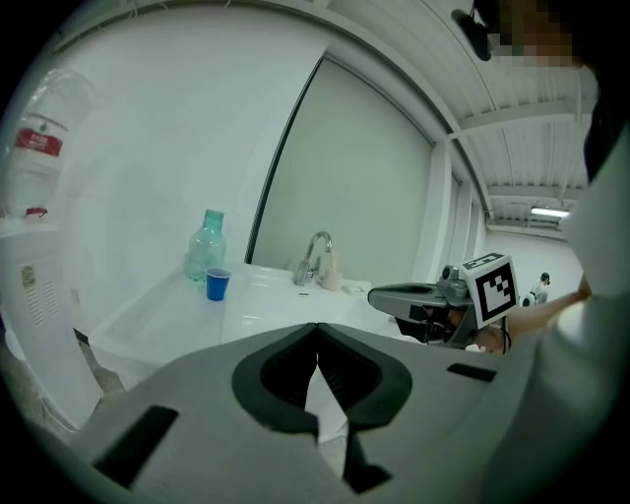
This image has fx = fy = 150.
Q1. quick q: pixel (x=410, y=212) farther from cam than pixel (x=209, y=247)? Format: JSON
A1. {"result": true}

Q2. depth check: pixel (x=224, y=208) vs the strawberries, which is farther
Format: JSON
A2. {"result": null}

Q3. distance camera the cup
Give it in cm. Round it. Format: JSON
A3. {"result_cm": 35}

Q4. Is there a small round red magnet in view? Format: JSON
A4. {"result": false}

